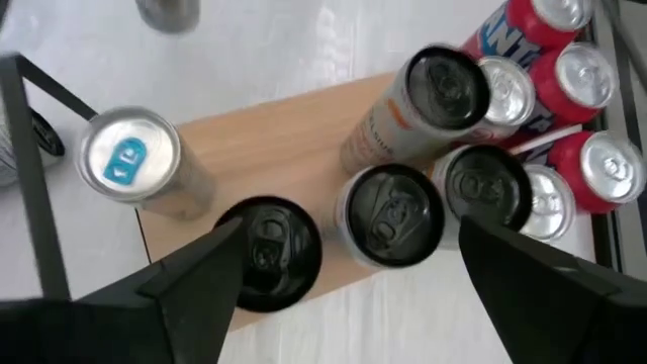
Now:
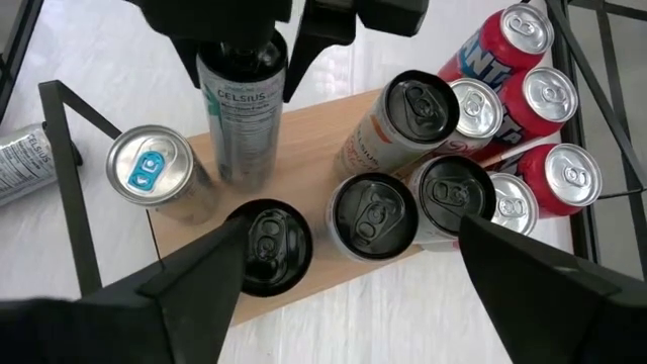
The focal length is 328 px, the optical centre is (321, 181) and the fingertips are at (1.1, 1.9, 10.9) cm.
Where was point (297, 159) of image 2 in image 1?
[299, 149]
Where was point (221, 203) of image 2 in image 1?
[216, 199]
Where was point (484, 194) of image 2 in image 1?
[519, 189]
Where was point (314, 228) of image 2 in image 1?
[323, 228]
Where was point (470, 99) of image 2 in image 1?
[498, 81]
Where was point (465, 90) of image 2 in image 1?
[493, 70]
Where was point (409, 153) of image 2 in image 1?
[432, 141]
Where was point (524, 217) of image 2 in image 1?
[557, 215]
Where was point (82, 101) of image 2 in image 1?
[51, 79]
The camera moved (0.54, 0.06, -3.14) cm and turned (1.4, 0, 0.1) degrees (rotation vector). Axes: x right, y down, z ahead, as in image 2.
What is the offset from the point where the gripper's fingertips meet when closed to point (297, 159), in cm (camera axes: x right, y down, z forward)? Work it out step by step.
Same point in image 1: (299, 149)
Lens distortion: small
Corrected for the turn = (299, 149) rotated by (-1.4, 0, -0.1) degrees = (299, 157)
Parallax in x = 299 - 297 = 2 px, too small to triangulate
Estimated depth ~ 36.5 cm
Right of the camera = (x - centre x) * depth / focal length = (297 - 321) * 36.5 / 328 = -2.7 cm
Down from the camera = (y - centre y) * depth / focal length = (159 - 181) * 36.5 / 328 = -2.4 cm
Offset = (right, down, depth) - fingertips = (-2.7, -2.4, 36.5) - (1.1, 1.9, 10.9) = (-3.8, -4.3, 25.6) cm
Between the fingers? no
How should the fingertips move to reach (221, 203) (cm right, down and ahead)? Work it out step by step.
Same point in image 1: (216, 199)
Lens distortion: small
Corrected for the turn = (216, 199) rotated by (-1.4, 0, -0.1) degrees = (216, 207)
Parallax in x = 216 - 221 = -5 px, too small to triangulate
Estimated depth ~ 34.0 cm
Right of the camera = (x - centre x) * depth / focal length = (221 - 321) * 34.0 / 328 = -10.4 cm
Down from the camera = (y - centre y) * depth / focal length = (203 - 181) * 34.0 / 328 = 2.3 cm
Offset = (right, down, depth) - fingertips = (-10.4, 2.3, 34.0) - (1.1, 1.9, 10.9) = (-11.5, 0.4, 23.1) cm
Between the fingers? no
